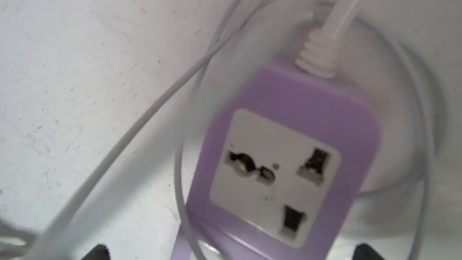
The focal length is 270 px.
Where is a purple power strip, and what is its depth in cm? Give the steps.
Position in the image: (322, 107)
Edges: (201, 148), (345, 218)
Apparent size = √((345 - 201)² + (218 - 148)²) = 160 px
Real size ≈ 5.0 cm
Distance from the camera = focal length × real size / apparent size = 270 × 5.0 / 160 = 8.4 cm
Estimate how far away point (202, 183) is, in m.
0.096
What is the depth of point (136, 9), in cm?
12.9
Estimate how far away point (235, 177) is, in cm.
9.1
